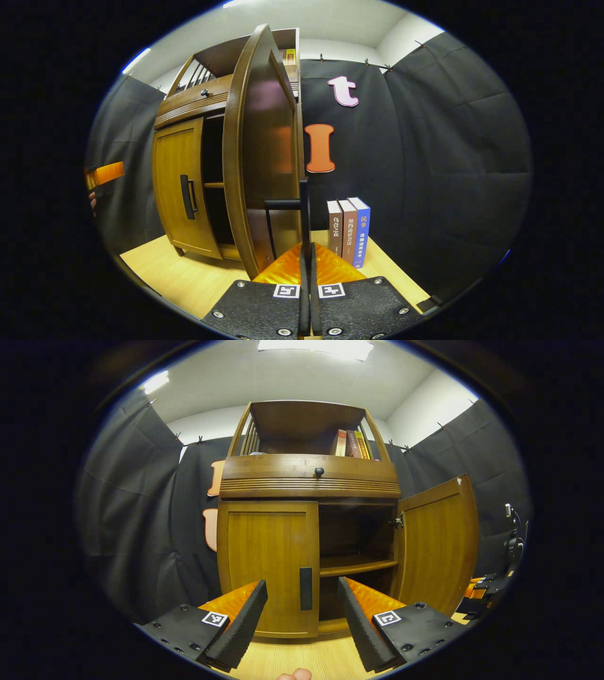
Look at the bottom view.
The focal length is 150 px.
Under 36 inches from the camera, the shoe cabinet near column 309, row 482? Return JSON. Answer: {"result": true}
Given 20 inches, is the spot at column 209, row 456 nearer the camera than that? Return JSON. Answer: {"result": false}
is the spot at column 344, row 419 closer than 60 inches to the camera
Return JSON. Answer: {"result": true}
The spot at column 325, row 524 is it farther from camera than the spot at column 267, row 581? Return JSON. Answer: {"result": true}
